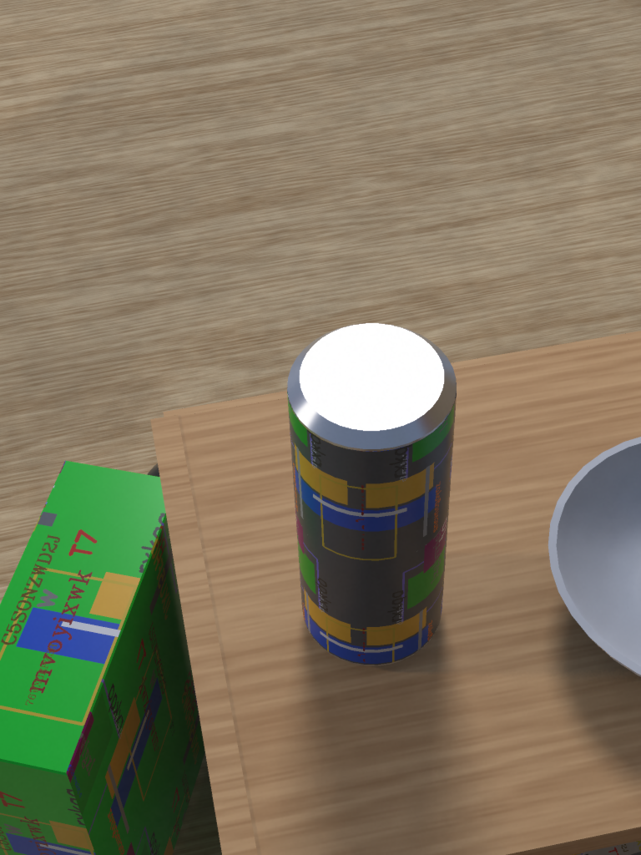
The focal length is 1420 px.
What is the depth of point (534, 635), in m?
0.536
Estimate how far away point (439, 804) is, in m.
0.494
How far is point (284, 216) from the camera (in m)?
2.055
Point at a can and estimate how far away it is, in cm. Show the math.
Pixel: (371, 488)
Opposite edges: (295, 494), (449, 494)
Span in pixels = 449 − 295 = 154 px
True span ≈ 5.1 cm
Depth = focal length × true span / span in pixels = 1420 × 5.1 / 154 = 47.0 cm
